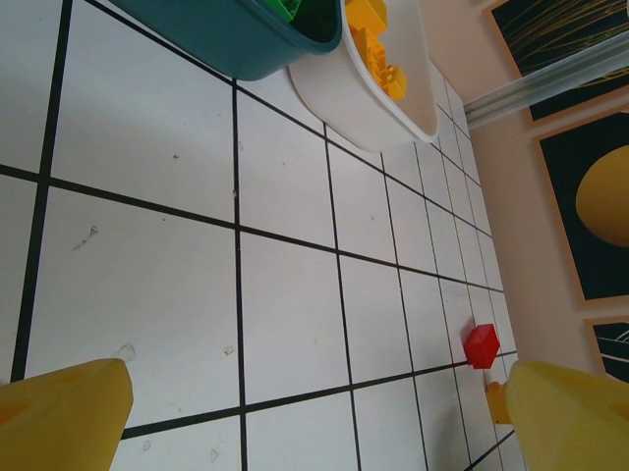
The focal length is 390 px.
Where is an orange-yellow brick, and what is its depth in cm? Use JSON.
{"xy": [496, 400], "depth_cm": 47.6}
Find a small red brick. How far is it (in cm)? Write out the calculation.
Pixel: (481, 345)
Edges: (476, 326), (487, 369)
Size in the image = sqrt((487 - 476)^2 + (369 - 326)^2) = 44 px
True size ≈ 5.6 cm
Distance from the camera = focal length * true size / size in the image = 390 * 5.6 / 44 = 49.6 cm
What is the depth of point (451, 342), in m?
0.438
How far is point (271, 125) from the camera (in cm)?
28.0
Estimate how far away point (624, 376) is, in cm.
59.1
